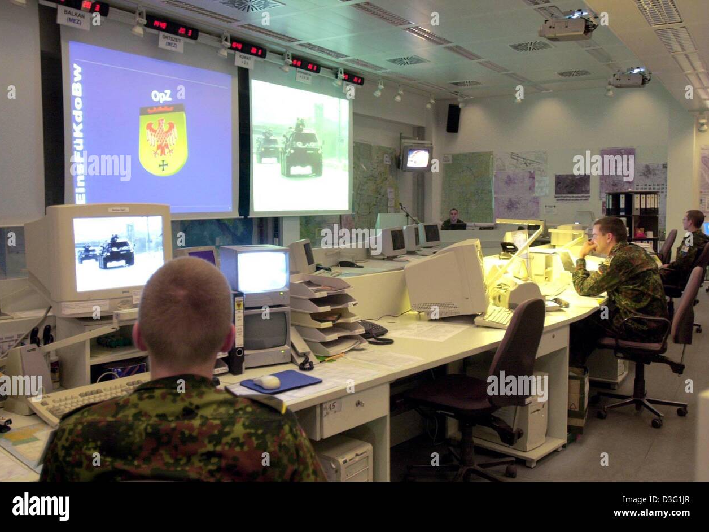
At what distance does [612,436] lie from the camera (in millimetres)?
3822

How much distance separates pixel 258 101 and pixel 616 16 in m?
3.52

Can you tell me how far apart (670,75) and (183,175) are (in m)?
5.50

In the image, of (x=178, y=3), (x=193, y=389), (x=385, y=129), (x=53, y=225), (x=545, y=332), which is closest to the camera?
(x=193, y=389)

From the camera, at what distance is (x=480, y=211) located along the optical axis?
32.4 ft

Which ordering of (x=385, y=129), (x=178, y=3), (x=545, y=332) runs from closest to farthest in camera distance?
(x=545, y=332)
(x=178, y=3)
(x=385, y=129)

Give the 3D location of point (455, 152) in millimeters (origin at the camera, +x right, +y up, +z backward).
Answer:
(1699, 1907, -10033)

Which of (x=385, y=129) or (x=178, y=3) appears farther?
(x=385, y=129)

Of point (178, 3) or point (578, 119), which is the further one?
point (578, 119)

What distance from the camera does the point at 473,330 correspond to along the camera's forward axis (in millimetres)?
3361

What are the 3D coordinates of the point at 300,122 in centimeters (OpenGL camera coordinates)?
(-63, 167, -694)

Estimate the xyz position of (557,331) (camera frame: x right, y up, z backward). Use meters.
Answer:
(1.19, -0.38, -3.50)

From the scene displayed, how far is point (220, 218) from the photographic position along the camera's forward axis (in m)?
6.23

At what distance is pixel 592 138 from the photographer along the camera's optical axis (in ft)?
29.2

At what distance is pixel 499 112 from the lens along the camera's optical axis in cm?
964

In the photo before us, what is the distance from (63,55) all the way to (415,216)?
20.3 ft

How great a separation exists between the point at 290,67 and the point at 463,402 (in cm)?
499

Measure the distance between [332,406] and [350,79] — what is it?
6085 mm

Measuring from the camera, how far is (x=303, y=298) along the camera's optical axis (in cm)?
276

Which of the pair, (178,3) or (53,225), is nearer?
(53,225)

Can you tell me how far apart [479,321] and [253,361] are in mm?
1436

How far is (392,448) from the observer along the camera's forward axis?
3638mm

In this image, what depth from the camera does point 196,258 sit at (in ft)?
4.38
